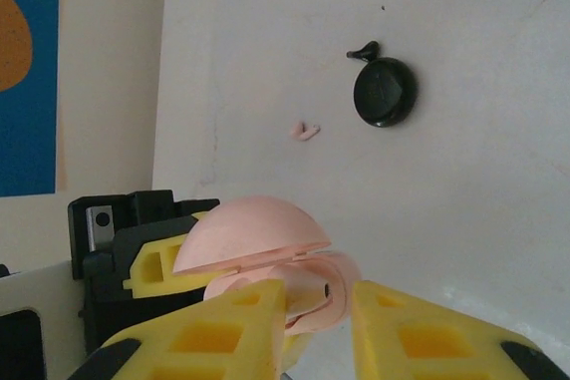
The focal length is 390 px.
(1) Cutting away the image from the bottom up, is the round black puck at [385, 91] gone before the earbud at [325, 290]?
Options: yes | no
Solution: no
(2) A laser rangefinder at the camera fires one pulse that strikes both the earbud at [325, 290] and the round black puck at [385, 91]. Does the reflection off the earbud at [325, 290] come back later?
Options: no | yes
Solution: no
(3) Suppose the gripper picks items starting from the bottom of the frame and working up. Which of the round black puck at [385, 91] or the earbud at [325, 290] does it pick second?
Options: the round black puck | the earbud
Solution: the round black puck
(4) With depth measured from the camera, does `depth(the round black puck at [385, 91]) < depth(the earbud at [325, 290])` hold?
Options: yes | no
Solution: no
(5) Suppose a half-photo thumbnail must exclude the round black puck at [385, 91]. Which half, right or left, should it show?
Options: left | right
Solution: left
